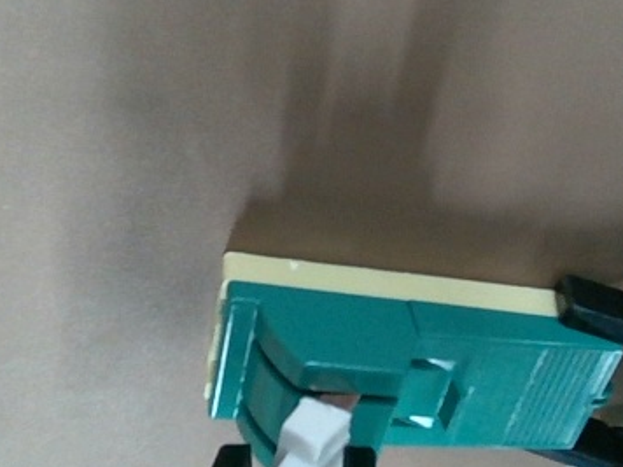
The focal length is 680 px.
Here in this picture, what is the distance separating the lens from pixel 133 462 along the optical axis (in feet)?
0.78

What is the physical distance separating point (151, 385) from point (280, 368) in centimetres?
6.9

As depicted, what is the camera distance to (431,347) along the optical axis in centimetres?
18.3

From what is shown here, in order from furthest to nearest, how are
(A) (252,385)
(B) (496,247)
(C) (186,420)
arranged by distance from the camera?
(C) (186,420) → (B) (496,247) → (A) (252,385)

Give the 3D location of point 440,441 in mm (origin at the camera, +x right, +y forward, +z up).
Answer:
(38, 200, -62)

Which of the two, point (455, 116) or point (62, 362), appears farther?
point (62, 362)

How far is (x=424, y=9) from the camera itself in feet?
0.56

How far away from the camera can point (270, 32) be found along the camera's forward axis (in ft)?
0.55

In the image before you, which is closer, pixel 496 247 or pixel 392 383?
pixel 392 383

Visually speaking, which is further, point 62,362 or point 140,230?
point 62,362

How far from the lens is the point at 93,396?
8.67 inches

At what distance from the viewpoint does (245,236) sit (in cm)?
19.7

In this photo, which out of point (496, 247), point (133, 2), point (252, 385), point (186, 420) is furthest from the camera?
point (186, 420)

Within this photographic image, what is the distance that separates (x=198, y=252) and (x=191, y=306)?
19mm

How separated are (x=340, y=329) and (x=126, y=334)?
0.07 metres

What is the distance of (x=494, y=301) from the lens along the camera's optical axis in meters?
0.20

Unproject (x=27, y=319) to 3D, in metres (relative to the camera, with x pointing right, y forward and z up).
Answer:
(-0.084, 0.203, -0.025)

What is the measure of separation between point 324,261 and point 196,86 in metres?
0.06

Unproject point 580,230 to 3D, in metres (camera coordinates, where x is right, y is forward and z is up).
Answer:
(0.084, 0.207, 0.001)

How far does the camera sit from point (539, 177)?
0.20 meters

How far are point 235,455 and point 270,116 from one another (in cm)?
8.5

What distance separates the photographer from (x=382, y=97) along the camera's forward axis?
18.0 centimetres

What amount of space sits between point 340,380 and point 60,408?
0.347 ft
